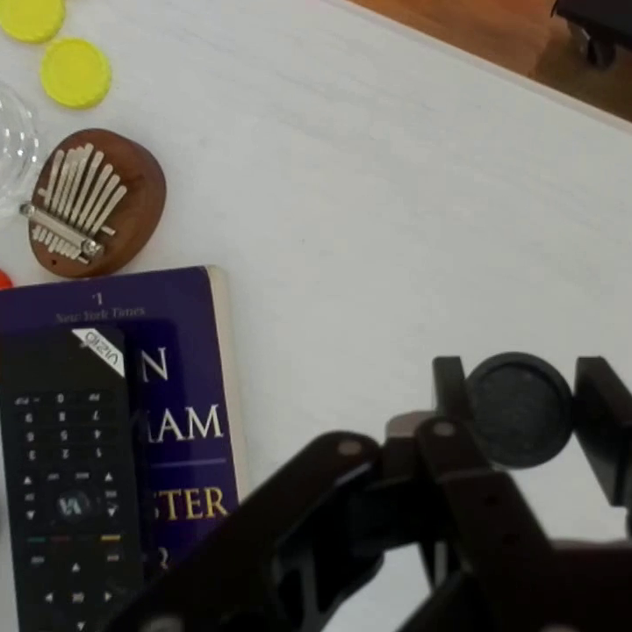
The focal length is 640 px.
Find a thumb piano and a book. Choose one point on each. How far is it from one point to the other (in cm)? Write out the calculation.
Thumb piano: at (132, 201), depth ~ 28.7 cm
Book: at (192, 438), depth ~ 28.0 cm
Difference in the image plane ~ 10.8 cm
Depth difference = 28.7 - 28.0 = 0.7 cm
Straight-line distance = sqrt(difference in the image plane**2 + depth difference**2) = sqrt(10.8**2 + 0.7**2) = 10.8 cm
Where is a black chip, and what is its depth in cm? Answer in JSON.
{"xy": [517, 411], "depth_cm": 17.1}
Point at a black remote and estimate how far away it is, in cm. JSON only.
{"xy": [62, 473], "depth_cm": 27.0}
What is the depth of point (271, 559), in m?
0.091
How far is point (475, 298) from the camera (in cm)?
29.2
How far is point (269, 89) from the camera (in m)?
0.296
